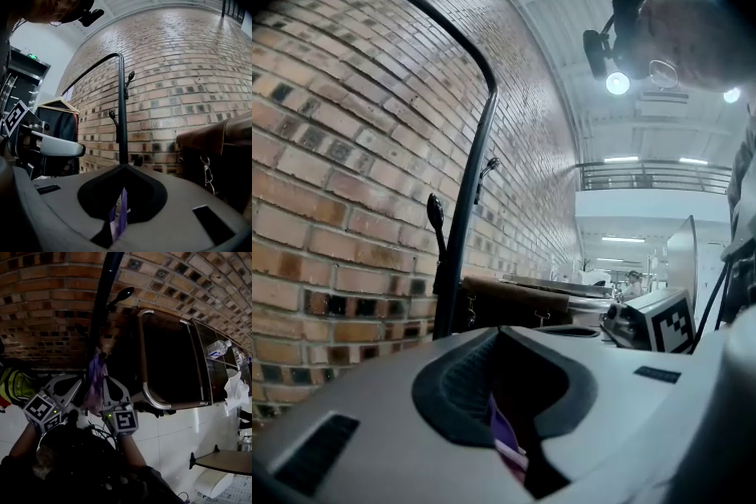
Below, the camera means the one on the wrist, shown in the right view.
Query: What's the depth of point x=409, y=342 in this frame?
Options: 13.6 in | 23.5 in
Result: 13.6 in
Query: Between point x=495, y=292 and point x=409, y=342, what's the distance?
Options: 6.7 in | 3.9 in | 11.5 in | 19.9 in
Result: 11.5 in
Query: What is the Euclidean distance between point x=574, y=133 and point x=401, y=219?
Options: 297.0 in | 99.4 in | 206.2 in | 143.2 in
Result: 206.2 in
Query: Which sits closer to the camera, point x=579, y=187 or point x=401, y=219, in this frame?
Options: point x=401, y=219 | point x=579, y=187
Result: point x=401, y=219
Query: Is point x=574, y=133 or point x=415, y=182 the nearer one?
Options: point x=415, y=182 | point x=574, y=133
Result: point x=415, y=182
